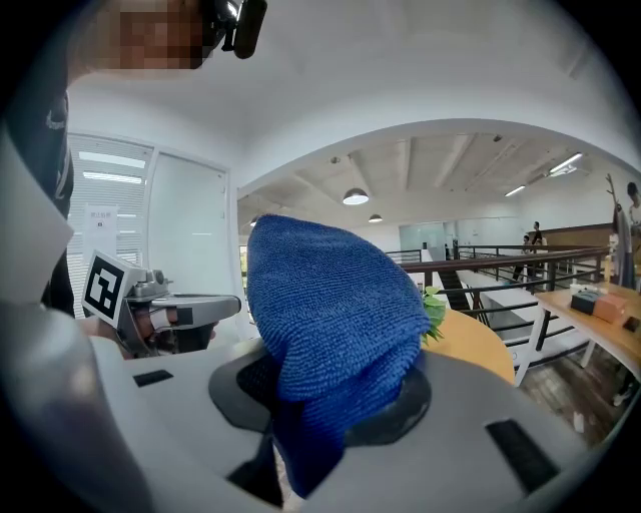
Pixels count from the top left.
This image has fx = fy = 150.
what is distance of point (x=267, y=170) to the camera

Roughly 154.8 cm from the viewpoint.

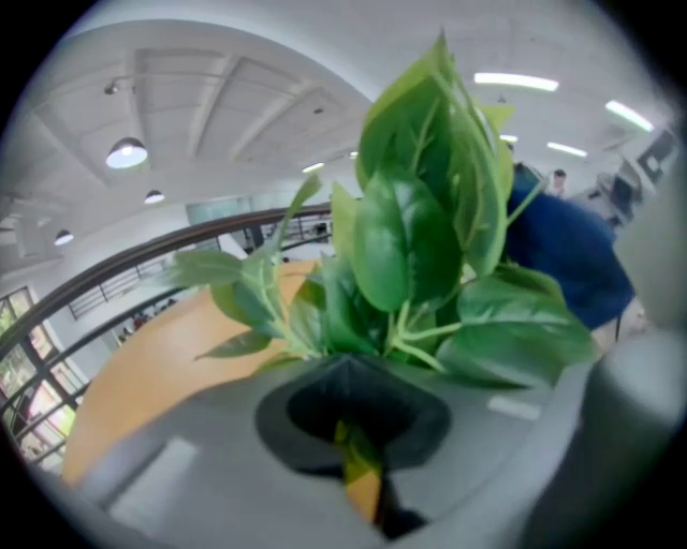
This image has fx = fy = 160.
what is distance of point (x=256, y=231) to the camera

Roughly 74.7 cm from the viewpoint.

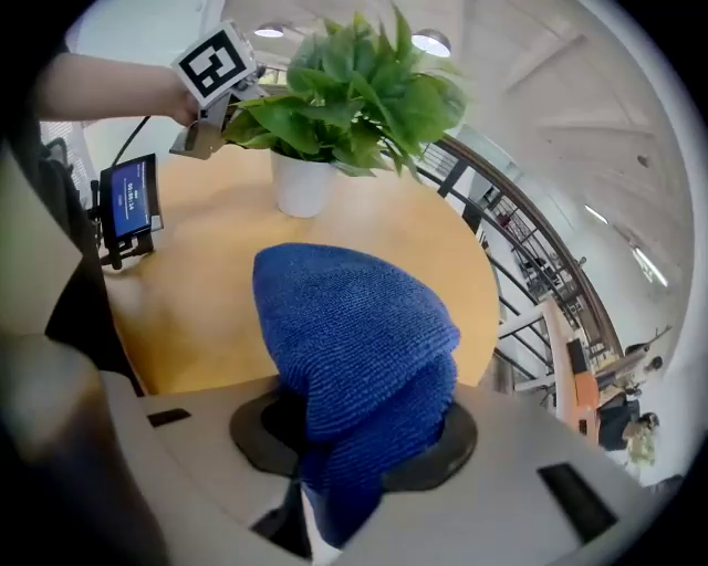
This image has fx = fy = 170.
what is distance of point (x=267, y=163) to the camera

Roughly 32.0 cm from the viewpoint.

